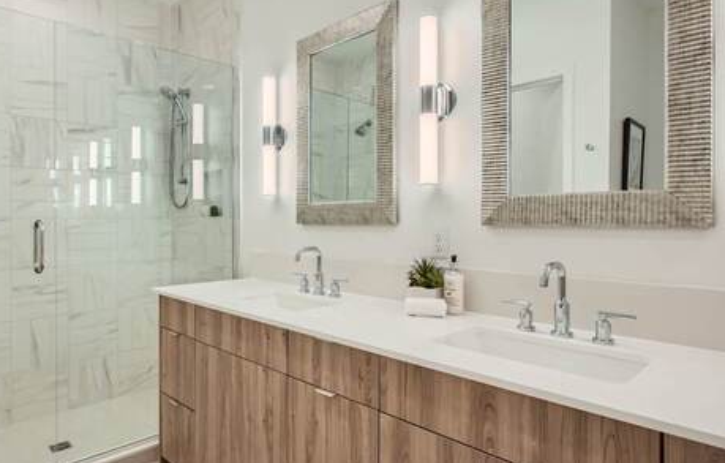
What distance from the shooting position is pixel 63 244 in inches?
92.8

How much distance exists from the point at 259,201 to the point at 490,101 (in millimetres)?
1391

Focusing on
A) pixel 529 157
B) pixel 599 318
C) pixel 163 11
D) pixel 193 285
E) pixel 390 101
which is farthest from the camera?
pixel 163 11

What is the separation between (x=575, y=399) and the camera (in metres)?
0.91

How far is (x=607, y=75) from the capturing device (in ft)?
4.65

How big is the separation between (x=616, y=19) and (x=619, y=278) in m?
0.72

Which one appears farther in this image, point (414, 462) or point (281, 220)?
point (281, 220)

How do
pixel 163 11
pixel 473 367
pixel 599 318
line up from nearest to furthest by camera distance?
1. pixel 473 367
2. pixel 599 318
3. pixel 163 11

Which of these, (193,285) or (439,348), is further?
(193,285)

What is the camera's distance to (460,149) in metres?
1.72

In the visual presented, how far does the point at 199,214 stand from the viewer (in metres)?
2.69

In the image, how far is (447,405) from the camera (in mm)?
1122

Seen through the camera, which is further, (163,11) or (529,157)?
(163,11)

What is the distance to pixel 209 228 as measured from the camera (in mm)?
2682

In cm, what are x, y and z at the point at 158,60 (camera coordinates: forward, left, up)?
(261, 116, 97)

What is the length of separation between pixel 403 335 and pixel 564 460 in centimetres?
50

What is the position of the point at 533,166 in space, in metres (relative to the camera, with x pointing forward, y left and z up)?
(1.55, -0.52, 0.20)

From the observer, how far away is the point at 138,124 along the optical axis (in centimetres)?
258

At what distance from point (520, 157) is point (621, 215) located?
1.13 ft

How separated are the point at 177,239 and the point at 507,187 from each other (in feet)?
6.24

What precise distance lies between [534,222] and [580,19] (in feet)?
2.00

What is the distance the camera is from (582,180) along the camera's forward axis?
1.45 meters

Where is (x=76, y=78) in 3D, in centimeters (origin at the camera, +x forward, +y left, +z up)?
(234, 148, 79)
